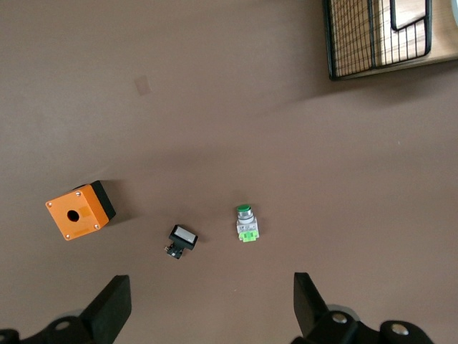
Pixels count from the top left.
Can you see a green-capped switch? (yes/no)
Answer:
yes
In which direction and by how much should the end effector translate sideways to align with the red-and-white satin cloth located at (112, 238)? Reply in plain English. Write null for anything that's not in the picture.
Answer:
null
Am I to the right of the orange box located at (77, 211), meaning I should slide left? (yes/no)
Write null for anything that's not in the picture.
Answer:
yes
